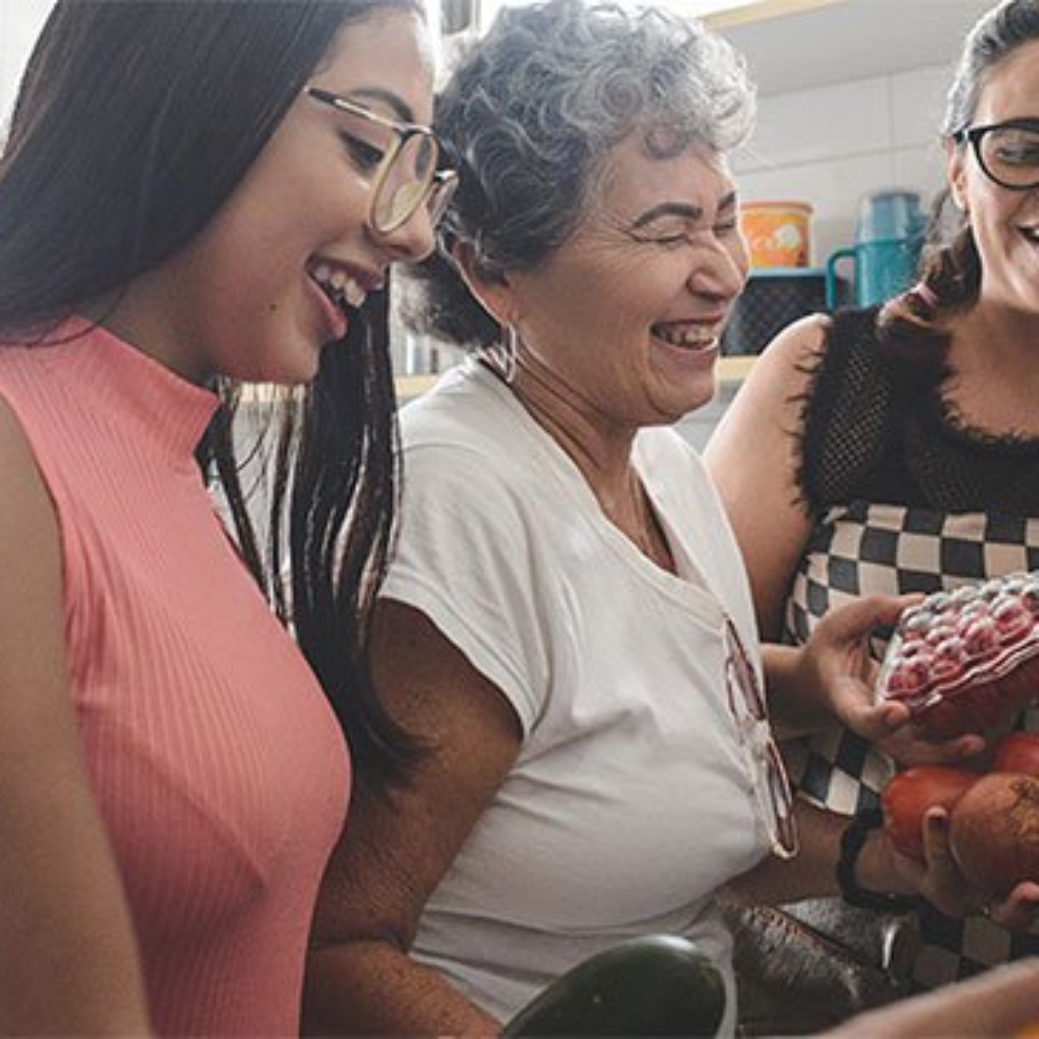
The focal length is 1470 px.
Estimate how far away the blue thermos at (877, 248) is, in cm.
159.5
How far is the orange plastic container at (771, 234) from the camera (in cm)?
161.6
